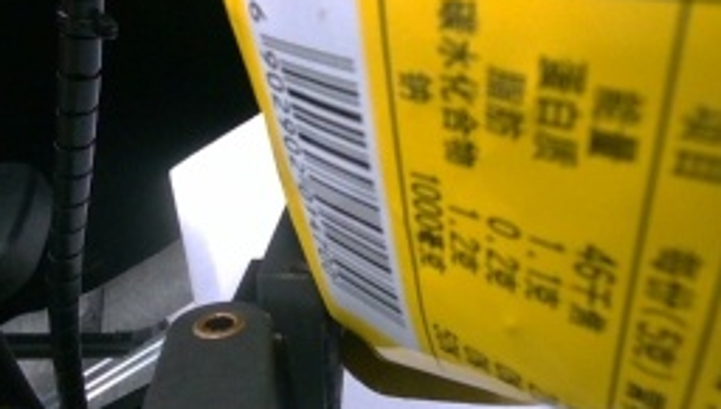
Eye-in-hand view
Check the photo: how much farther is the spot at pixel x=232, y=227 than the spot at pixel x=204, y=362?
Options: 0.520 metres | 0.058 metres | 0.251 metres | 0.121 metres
0.251 metres
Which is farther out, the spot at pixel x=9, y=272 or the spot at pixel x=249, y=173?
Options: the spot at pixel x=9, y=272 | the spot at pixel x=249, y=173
the spot at pixel x=249, y=173
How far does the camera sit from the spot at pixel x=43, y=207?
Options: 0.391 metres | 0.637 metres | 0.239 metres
0.239 metres
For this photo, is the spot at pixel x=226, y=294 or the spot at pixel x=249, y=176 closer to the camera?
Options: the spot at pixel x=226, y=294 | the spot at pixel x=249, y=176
the spot at pixel x=226, y=294
